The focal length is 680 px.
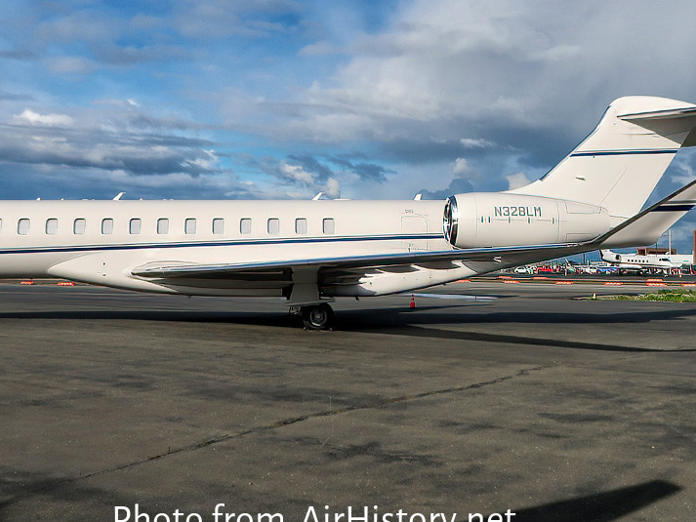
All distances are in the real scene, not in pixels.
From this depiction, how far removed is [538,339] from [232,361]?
677 cm

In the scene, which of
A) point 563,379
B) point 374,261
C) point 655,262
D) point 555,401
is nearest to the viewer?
point 555,401

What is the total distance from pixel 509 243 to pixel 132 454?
10826 millimetres

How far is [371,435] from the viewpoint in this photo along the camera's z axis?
675cm

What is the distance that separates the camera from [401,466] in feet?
19.0

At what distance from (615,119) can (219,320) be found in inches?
429

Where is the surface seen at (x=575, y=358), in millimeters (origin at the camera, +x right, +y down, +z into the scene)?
(3831, 1631, 11909)

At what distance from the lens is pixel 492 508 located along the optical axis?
16.1 feet

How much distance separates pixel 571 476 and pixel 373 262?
29.5ft

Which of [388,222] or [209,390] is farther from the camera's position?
[388,222]

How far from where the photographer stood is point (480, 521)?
4660mm

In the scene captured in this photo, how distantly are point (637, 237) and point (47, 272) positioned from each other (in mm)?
13954

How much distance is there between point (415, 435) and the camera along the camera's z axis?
6776 millimetres

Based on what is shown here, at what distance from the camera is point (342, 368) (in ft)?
35.1

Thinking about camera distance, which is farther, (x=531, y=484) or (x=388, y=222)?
(x=388, y=222)

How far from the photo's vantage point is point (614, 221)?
15.9 meters

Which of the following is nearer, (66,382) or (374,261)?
(66,382)

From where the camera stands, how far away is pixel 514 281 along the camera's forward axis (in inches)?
1865

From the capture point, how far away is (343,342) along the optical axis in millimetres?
13758

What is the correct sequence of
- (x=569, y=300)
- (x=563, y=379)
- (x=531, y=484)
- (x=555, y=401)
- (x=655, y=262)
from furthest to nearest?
1. (x=655, y=262)
2. (x=569, y=300)
3. (x=563, y=379)
4. (x=555, y=401)
5. (x=531, y=484)

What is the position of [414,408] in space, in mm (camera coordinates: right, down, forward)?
(744, 1662, 7945)

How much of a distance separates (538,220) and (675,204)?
2741mm

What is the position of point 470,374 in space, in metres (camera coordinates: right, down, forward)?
(1.78, 1.65, 10.28)
